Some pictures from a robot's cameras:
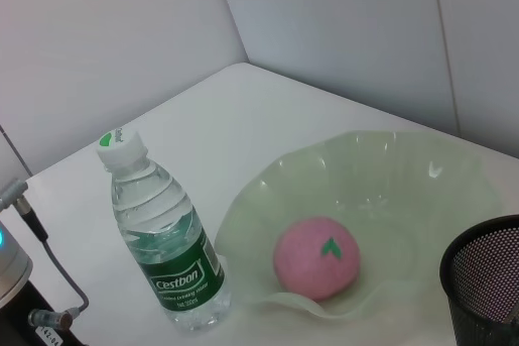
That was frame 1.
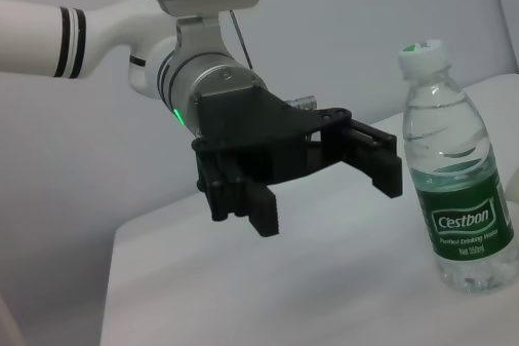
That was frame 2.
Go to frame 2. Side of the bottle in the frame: right.
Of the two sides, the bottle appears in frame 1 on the left.
